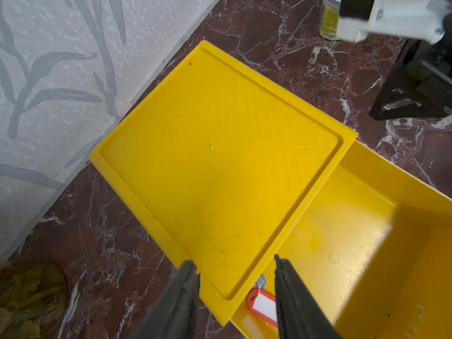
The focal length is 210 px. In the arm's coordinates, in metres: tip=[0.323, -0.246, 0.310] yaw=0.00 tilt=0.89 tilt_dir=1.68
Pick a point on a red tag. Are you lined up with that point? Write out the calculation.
Red tag: pixel (260, 304)
Going straight down, the gripper lands at: (249, 261)
Error right in the picture ≈ 0.005 m
Error up in the picture ≈ -0.038 m
Picture right, in the arm's axes = (cos(yaw), sin(yaw)) = (cos(0.00), sin(0.00)) = (1.000, 0.000)
Picture up, in the arm's axes = (-sin(yaw), cos(yaw)) = (0.000, 1.000)
Move = error right × picture right + error up × picture up = 0.005 × (1.000, 0.000) + (-0.038) × (0.000, 1.000) = (0.005, -0.038) m
Target = tip + move = (0.323, -0.246) + (0.005, -0.038) = (0.328, -0.284) m
Length of the move = √(0.005² + (-0.038)²) = 0.038 m
Lined up (within 0.02 m)? 0.038 ≥ 0.02, so no
